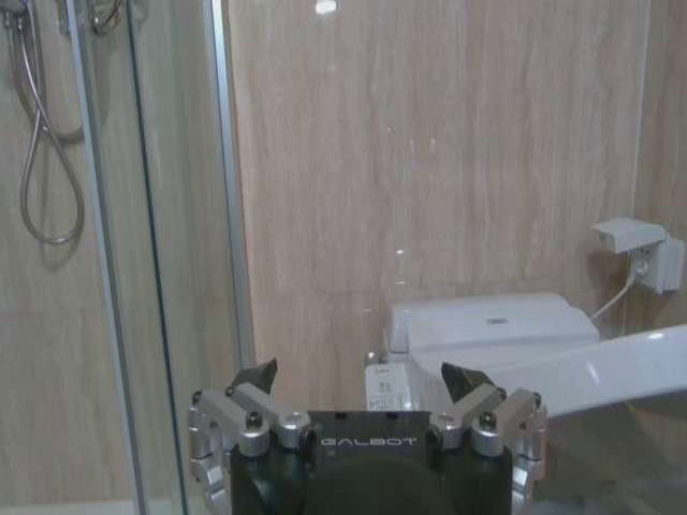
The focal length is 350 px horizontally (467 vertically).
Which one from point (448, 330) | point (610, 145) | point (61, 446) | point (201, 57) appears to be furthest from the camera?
point (61, 446)

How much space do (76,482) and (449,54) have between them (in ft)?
4.616

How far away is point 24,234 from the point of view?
0.935 metres

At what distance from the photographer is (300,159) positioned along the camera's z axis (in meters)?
0.915

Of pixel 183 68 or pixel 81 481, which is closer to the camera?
pixel 183 68

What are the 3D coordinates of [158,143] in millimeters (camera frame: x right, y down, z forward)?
(-360, -168, 644)

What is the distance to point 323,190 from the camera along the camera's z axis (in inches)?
36.47

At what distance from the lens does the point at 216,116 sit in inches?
34.35

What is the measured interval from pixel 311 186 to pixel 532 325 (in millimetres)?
582

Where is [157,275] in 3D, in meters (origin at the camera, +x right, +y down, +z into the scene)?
(-0.353, 0.018, 0.629)

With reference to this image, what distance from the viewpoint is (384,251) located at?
3.120 feet

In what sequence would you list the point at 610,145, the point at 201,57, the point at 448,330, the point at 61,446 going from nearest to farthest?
1. the point at 448,330
2. the point at 201,57
3. the point at 610,145
4. the point at 61,446

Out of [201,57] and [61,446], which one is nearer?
[201,57]

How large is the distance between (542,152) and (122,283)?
1.000 metres

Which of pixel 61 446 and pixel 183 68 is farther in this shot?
pixel 61 446

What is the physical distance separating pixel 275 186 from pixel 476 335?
0.573 m

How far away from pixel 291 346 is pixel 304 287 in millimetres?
137

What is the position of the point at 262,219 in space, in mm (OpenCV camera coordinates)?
(-237, -87, 938)

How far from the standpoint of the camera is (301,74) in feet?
2.915

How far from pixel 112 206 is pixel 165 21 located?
0.333m

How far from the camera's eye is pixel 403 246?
3.114 ft

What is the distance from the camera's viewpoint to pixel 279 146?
911 millimetres

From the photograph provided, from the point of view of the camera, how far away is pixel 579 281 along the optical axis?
968 millimetres
